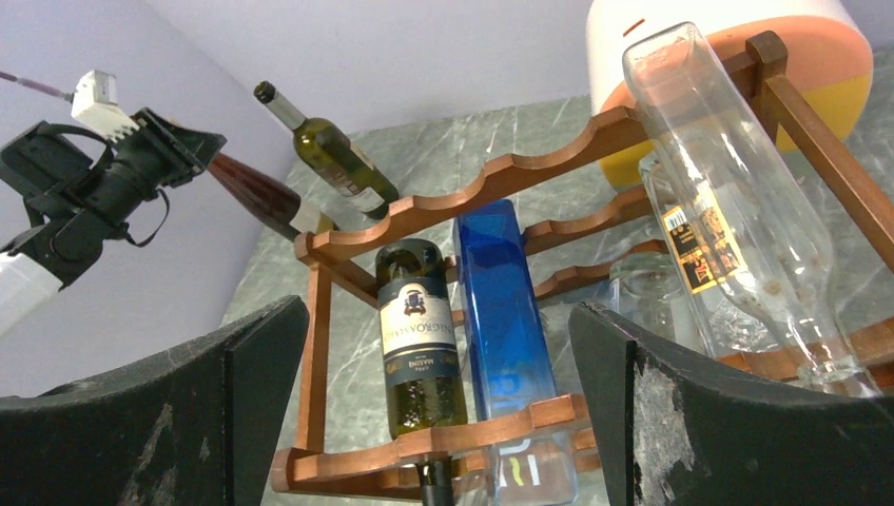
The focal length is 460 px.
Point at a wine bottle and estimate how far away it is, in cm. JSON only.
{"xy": [277, 206], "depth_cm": 71.4}
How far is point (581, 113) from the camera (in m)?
0.714
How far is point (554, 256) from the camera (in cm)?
61.9
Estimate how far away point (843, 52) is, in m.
0.356
